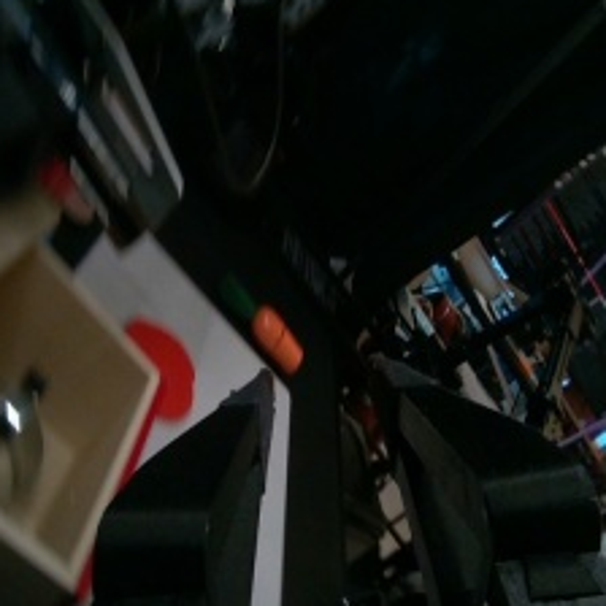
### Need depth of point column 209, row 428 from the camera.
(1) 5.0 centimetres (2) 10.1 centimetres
(2)

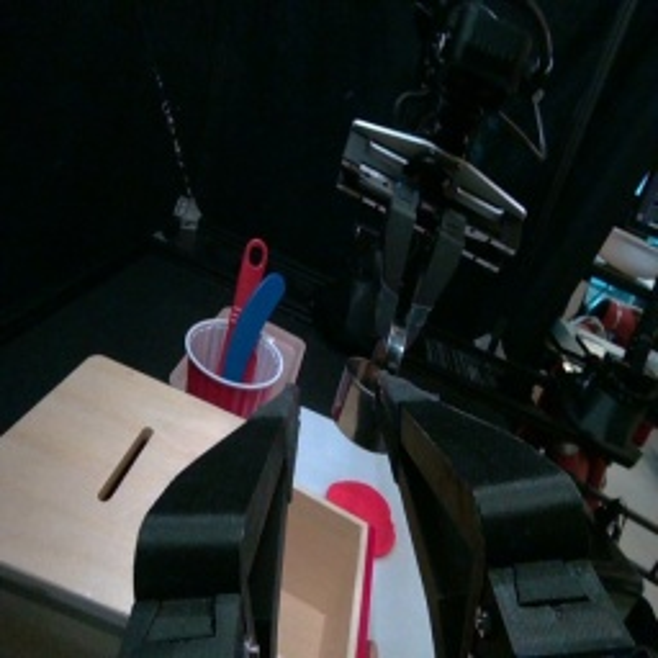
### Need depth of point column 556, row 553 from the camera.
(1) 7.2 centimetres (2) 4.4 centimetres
(1)

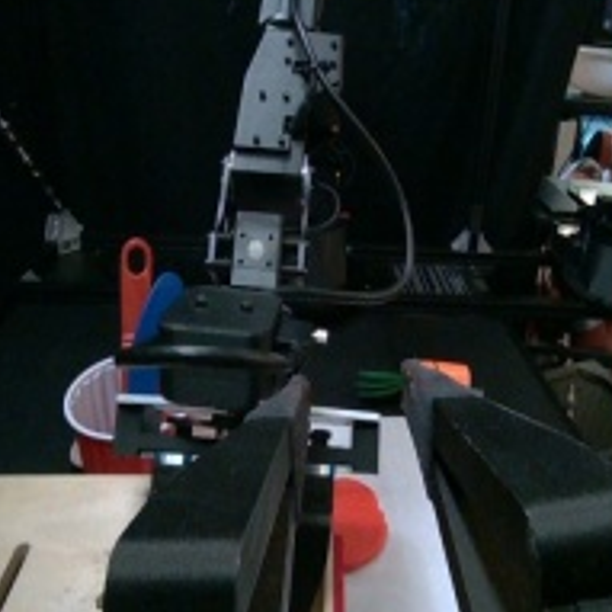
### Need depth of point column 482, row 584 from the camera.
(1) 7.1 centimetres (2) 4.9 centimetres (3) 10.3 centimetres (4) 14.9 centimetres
(3)

